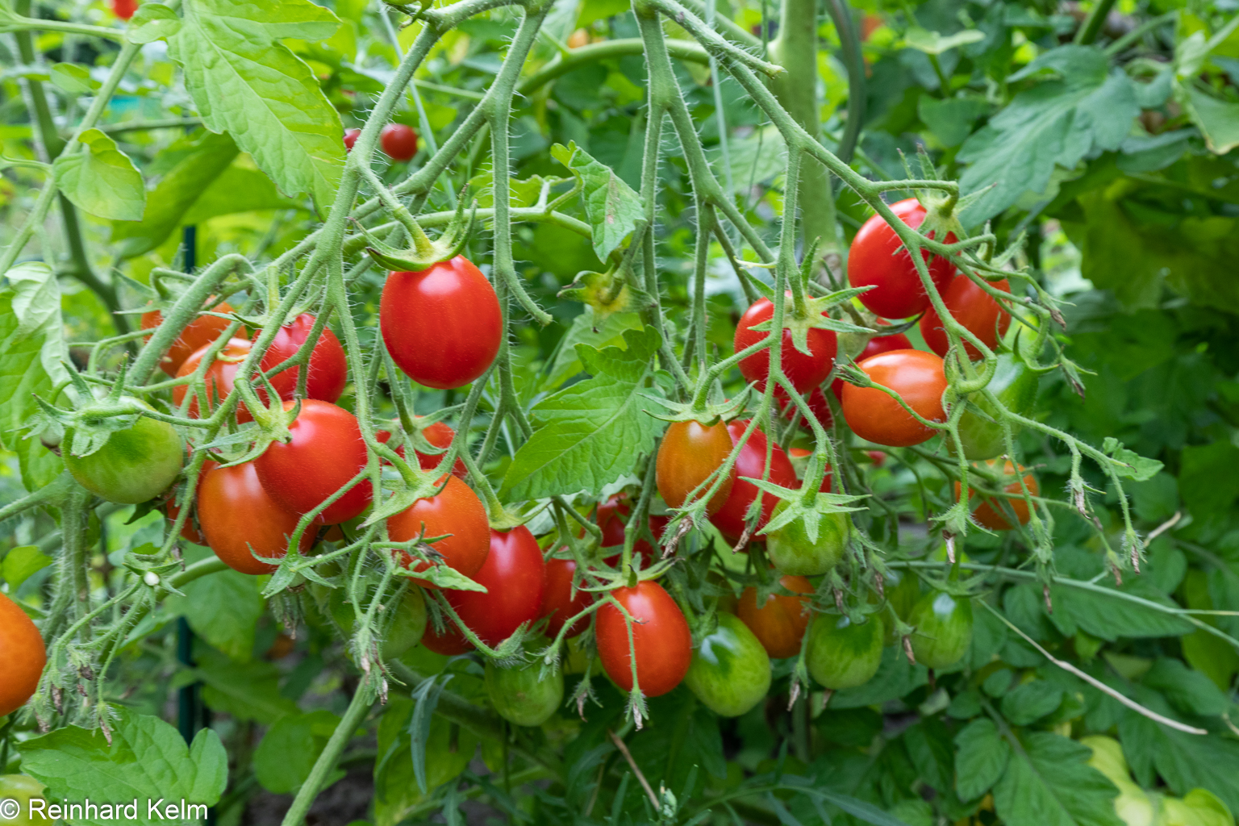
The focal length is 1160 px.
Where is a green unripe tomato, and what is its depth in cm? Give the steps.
Pixel: (129, 462)
Opposite edges: (69, 472), (184, 451)
Size in the image = √((184 − 69)² + (472 − 451)²) = 117 px
Physical size ≈ 3.0 cm
Distance from the camera = focal length × physical size / size in the image = 1160 × 3.0 / 117 = 29.7 cm
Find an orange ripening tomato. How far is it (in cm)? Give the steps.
Pixel: (886, 409)
Opposite edges: (857, 434), (940, 359)
Size in the image = √((940 − 857)² + (434 − 359)²) = 112 px
Physical size ≈ 3.1 cm
Distance from the camera = focal length × physical size / size in the image = 1160 × 3.1 / 112 = 32.1 cm
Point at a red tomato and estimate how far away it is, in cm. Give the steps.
Pixel: (441, 323)
Opposite edges: (422, 270), (465, 384)
Size in the image = √((465 − 422)² + (384 − 270)²) = 122 px
Physical size ≈ 3.1 cm
Distance from the camera = focal length × physical size / size in the image = 1160 × 3.1 / 122 = 29.5 cm
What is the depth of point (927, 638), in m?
0.375
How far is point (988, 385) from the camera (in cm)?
32.5
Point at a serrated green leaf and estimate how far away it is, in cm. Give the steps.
Pixel: (127, 763)
Opposite edges: (21, 761), (227, 768)
Size in the image = √((227 − 21)² + (768 − 761)²) = 206 px
Physical size ≈ 6.1 cm
Distance from the camera = focal length × physical size / size in the image = 1160 × 6.1 / 206 = 34.3 cm
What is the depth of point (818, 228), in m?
0.457
